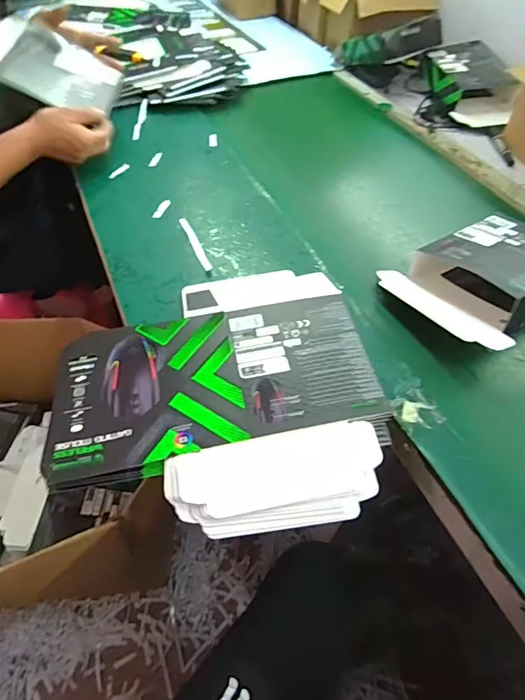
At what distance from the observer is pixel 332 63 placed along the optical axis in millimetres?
1177

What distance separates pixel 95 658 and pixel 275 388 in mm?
896

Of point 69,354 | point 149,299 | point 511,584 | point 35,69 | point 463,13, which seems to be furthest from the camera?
point 463,13

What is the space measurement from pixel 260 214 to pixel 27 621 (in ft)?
3.389

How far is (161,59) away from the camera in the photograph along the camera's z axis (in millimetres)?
1009

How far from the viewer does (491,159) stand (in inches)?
35.50

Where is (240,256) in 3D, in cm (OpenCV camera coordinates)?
(-3.4, -14.8, 68.6)

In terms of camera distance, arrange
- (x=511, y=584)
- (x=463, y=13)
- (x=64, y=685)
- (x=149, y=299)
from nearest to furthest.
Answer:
(x=511, y=584)
(x=149, y=299)
(x=64, y=685)
(x=463, y=13)

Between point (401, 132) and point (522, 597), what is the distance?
2.969ft

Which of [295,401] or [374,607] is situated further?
[374,607]

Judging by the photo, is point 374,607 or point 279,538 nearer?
point 374,607

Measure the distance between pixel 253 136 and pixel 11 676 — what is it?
1.253m

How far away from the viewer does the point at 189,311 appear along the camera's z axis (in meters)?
0.578

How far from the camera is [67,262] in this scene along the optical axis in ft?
3.410

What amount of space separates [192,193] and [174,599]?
923 mm

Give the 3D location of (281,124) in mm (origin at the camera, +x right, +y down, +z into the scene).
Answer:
(43, -512, 977)

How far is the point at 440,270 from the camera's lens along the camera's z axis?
668 mm

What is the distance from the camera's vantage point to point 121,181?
806mm

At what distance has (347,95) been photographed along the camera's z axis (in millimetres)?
1083

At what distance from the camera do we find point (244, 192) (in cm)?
78.4

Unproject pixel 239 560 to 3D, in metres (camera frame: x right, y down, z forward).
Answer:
(-0.056, 0.519, 1.131)

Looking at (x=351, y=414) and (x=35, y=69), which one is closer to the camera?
(x=351, y=414)

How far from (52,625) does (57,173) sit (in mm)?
1000
